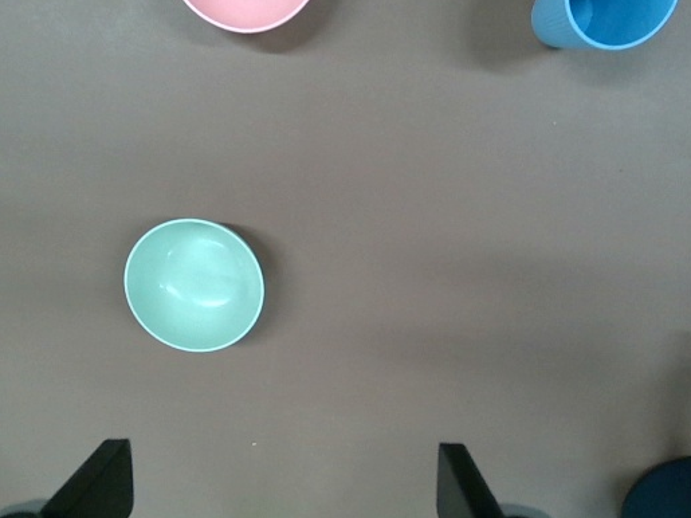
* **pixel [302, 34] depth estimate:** 48.3 cm
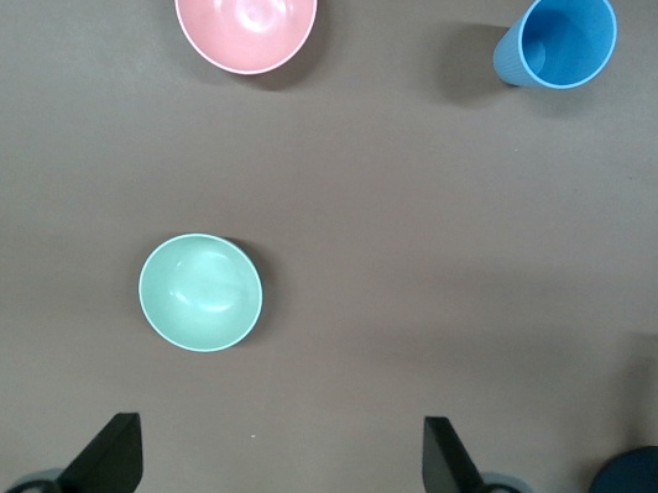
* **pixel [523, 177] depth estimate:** 54.1 cm
